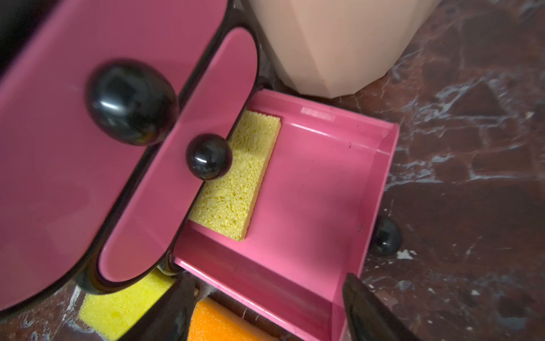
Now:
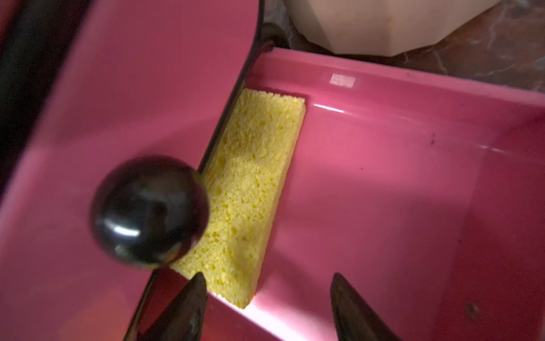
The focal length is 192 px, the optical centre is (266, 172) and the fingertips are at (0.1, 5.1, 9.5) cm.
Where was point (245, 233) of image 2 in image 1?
[241, 195]
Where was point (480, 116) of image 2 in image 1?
[367, 132]
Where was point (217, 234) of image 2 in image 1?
[223, 197]
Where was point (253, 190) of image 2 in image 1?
[247, 169]
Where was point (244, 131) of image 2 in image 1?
[243, 135]
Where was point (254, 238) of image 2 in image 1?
[246, 198]
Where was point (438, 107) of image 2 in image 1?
[348, 127]
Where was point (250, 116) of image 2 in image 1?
[247, 126]
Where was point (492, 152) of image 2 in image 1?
[377, 152]
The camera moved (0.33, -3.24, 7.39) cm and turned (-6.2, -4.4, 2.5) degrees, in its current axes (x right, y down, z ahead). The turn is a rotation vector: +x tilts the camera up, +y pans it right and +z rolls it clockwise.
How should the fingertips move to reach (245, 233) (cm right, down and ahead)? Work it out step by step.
Match in image 1: (241, 195)
Lens distortion: small
With the camera's turn undone = (241, 195) rotated by (6.2, 4.4, -2.5) degrees = (257, 175)
Shift in y = 175 - 233 = -58 px
Pixels from centre = 175 - 172 = 3 px
Depth = (focal length × move down - pixels from centre × move ahead) / shift = (192 × (-3.24) - 3 × 7.39) / (-58) = (-622.08 - 22.17) / (-58) = -644.25 / (-58) = 11.1 cm
Right of the camera ≈ -1.2 cm
Down from the camera ≈ 3.3 cm
From the fingertips = (right, down, depth) - fingertips = (-1.2, 3.3, 11.1) - (0.1, 5.1, 9.5) = (-1.3, -1.8, 1.6) cm
Would closing now pinch that exact spot? no
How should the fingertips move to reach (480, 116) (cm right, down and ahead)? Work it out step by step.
Match in image 1: (367, 132)
Lens distortion: small
With the camera's turn undone = (367, 132) rotated by (6.2, 4.4, -2.5) degrees = (388, 102)
Shift in x = 388 - 480 = -92 px
Pixels from centre = 388 - 266 = 122 px
Depth = (focal length × move right - pixels from centre × move ahead) / shift = (192 × 0.33 - 122 × 7.39) / (-92) = (63.36 - 901.58) / (-92) = -838.22 / (-92) = 9.1 cm
Right of the camera ≈ 10.2 cm
Down from the camera ≈ -2.5 cm
From the fingertips = (right, down, depth) - fingertips = (10.2, -2.5, 9.1) - (0.1, 5.1, 9.5) = (10.1, -7.6, -0.4) cm
Would closing now pinch that exact spot? no
